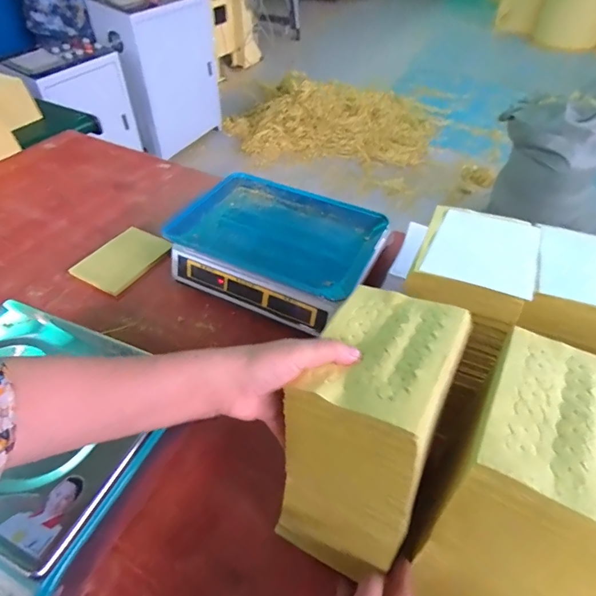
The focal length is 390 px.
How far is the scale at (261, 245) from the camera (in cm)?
69.3
